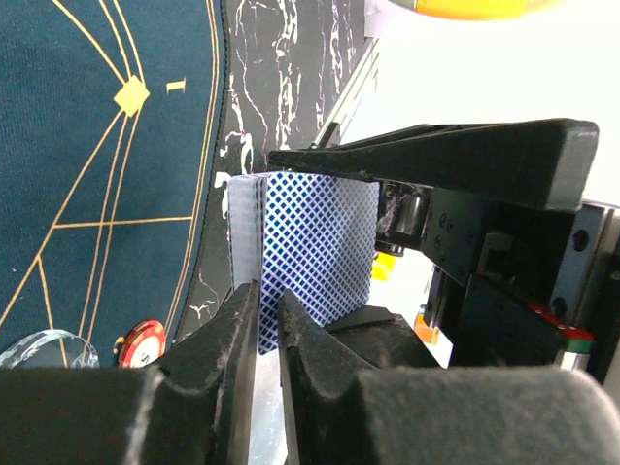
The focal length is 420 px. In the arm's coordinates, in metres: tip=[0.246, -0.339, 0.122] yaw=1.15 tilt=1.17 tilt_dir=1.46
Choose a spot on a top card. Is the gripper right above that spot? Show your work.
Top card: pixel (319, 234)
Where the gripper would land: (264, 287)
Gap right in the image ≈ 0.029 m
Gap up in the image ≈ 0.007 m
Image right, in the arm's axes = (cos(yaw), sin(yaw)) = (cos(1.15), sin(1.15)) = (0.408, 0.913)
Image up, in the arm's axes = (-sin(yaw), cos(yaw)) = (-0.913, 0.408)
Move = gap right * image right + gap up * image up = 0.029 * (0.408, 0.913) + 0.007 * (-0.913, 0.408) = (0.005, 0.029) m
Target = tip + move = (0.246, -0.339) + (0.005, 0.029) = (0.251, -0.310) m
Distance to move = sqrt(0.005^2 + 0.029^2) = 0.029 m
Lined up (within 0.02 m)? 0.029 >= 0.02, so no
